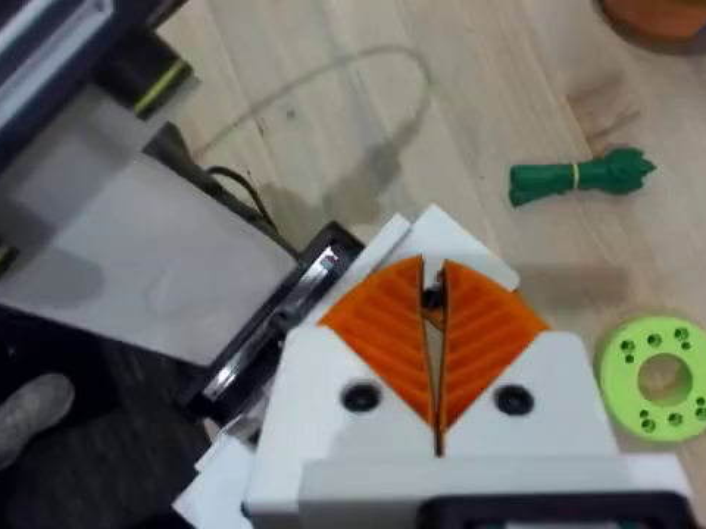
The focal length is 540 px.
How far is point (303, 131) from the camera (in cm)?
42.0
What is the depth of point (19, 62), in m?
0.115
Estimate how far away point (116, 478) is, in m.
1.385
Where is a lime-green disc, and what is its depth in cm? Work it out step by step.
Location: (669, 416)
Endpoints: (662, 316), (662, 441)
Size in the image = 441 − 316 = 125 px
Physical size ≈ 8.8 cm
Depth = focal length × physical size / size in the image = 540 × 8.8 / 125 = 38.0 cm
